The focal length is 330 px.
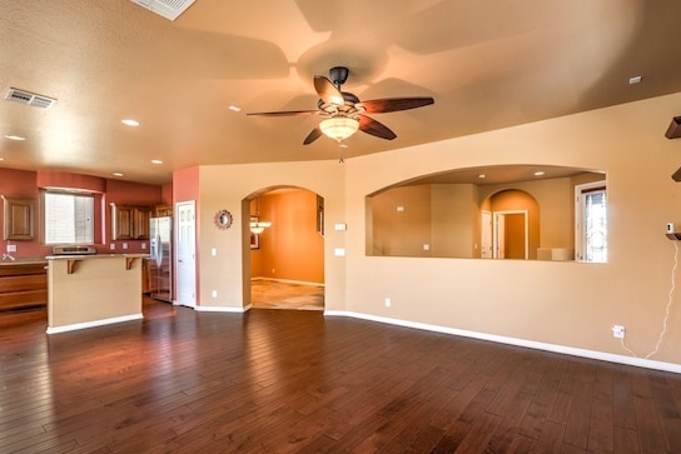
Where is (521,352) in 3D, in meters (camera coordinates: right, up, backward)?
(2.13, -1.50, -4.09)

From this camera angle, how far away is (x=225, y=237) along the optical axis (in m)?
6.22

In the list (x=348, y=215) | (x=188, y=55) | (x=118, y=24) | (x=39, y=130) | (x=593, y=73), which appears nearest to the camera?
(x=118, y=24)

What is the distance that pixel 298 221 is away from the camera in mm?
9942

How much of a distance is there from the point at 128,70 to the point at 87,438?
109 inches

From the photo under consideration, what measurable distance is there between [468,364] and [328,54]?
3336 mm

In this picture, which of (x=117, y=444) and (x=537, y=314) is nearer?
(x=117, y=444)

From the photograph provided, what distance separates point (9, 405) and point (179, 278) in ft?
14.2

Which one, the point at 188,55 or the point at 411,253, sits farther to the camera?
the point at 411,253

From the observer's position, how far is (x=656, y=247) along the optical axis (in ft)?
11.8

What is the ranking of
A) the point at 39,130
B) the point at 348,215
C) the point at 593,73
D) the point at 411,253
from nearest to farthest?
the point at 593,73 < the point at 39,130 < the point at 348,215 < the point at 411,253

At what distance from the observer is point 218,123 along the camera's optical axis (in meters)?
3.91

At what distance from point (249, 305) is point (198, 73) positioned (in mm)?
4814

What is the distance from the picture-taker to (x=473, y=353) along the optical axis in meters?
4.02

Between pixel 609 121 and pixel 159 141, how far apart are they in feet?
18.0

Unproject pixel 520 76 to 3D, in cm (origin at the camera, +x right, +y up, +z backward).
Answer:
(152, 127, -301)

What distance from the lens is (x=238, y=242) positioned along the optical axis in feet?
20.3

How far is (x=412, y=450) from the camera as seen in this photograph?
2155 mm

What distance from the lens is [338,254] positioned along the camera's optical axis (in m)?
5.90

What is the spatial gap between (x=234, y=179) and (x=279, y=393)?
434 centimetres

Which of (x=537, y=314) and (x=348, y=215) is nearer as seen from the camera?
(x=537, y=314)

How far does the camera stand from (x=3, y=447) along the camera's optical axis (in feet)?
6.59

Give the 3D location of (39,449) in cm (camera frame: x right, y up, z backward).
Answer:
(-197, -146, -200)
